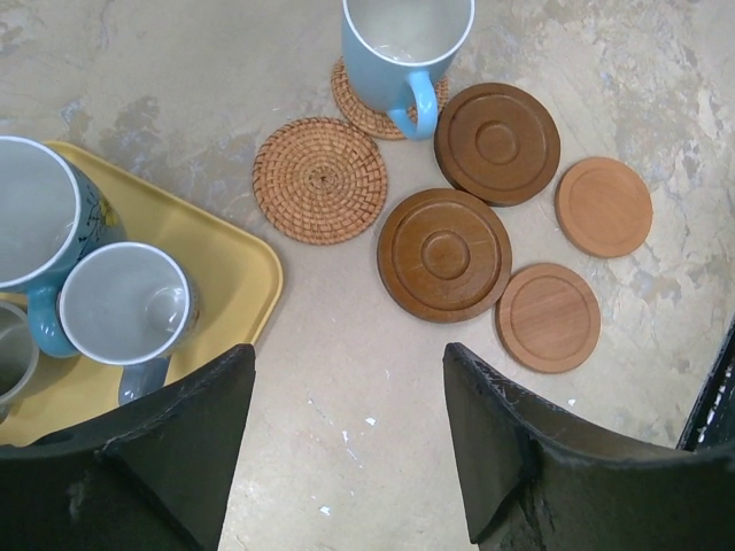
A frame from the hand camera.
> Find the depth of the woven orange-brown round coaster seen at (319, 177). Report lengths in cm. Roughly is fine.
36 cm
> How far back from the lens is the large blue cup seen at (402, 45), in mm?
335 mm
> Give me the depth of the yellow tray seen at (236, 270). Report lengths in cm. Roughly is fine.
34 cm
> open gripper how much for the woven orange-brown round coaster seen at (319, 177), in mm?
107 mm
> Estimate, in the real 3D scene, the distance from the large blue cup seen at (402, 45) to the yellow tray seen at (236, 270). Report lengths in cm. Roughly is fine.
21 cm
